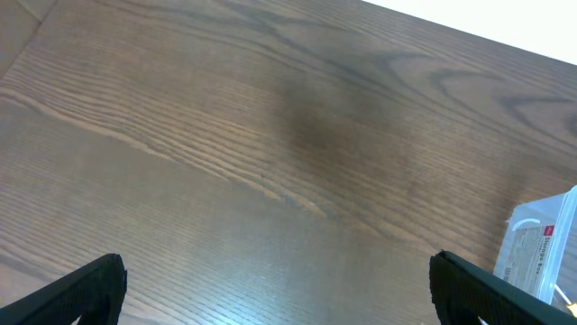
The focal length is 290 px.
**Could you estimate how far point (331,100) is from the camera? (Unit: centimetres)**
About 42.7cm.

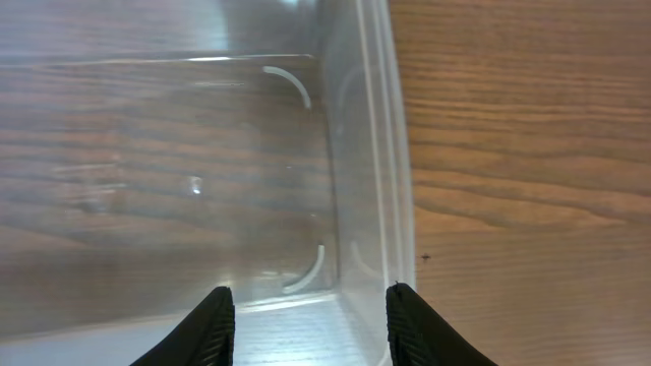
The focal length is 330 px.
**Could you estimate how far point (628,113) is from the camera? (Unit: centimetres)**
About 25.0cm.

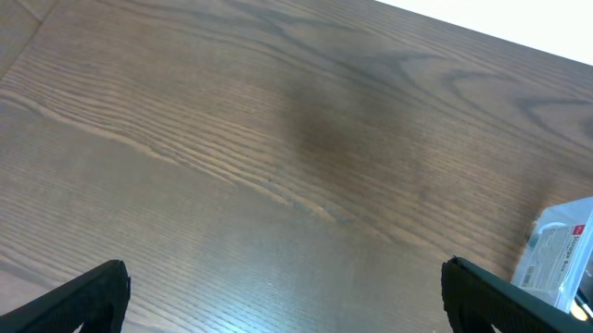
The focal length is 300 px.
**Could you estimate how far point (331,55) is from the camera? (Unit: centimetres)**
About 45.0cm.

